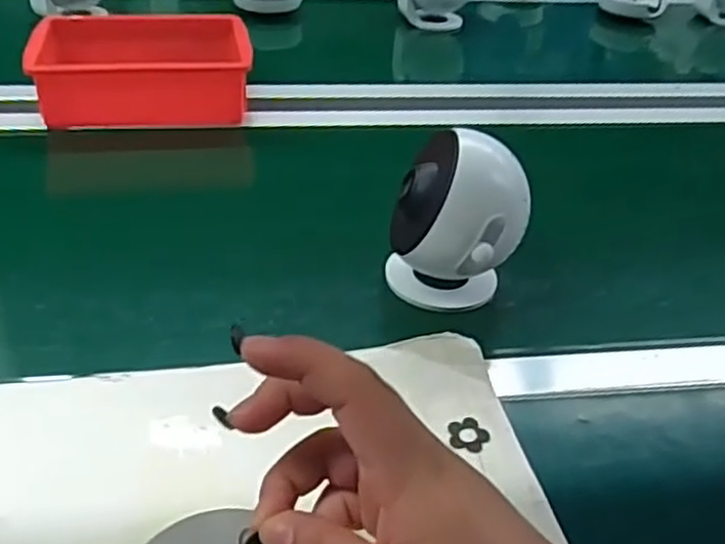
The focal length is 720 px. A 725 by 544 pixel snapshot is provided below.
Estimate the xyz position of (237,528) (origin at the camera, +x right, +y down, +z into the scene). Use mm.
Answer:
(-44, 88, 251)

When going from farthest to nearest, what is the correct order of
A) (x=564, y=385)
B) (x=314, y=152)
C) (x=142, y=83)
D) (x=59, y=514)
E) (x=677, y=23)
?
(x=564, y=385) → (x=677, y=23) → (x=314, y=152) → (x=142, y=83) → (x=59, y=514)

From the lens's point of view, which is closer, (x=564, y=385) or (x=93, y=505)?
(x=93, y=505)

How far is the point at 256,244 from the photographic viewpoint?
106.0 cm

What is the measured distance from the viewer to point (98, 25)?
0.869 meters

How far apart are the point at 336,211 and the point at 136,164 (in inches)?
11.10

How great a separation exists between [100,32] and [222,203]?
27.8 centimetres

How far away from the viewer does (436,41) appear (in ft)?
3.922

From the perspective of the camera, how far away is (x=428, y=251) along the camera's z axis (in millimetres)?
539

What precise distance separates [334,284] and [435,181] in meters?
0.538

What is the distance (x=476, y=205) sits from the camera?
1.717 feet

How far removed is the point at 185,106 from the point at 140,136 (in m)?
0.136

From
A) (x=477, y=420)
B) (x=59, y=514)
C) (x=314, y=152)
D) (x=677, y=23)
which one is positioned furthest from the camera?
(x=677, y=23)

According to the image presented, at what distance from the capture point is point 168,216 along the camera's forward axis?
1013mm

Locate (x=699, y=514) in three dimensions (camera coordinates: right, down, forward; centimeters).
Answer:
(19.6, 14.1, 43.3)

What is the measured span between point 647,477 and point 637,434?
39 millimetres

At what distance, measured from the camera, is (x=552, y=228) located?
63.33 inches

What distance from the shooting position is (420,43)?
46.95 inches

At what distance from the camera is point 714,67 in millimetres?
1340

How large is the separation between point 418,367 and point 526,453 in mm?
94

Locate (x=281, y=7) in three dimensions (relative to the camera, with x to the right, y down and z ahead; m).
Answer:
(-0.132, -0.425, 1.153)

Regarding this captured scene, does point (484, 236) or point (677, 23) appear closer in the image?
point (484, 236)

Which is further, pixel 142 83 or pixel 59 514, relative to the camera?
pixel 142 83
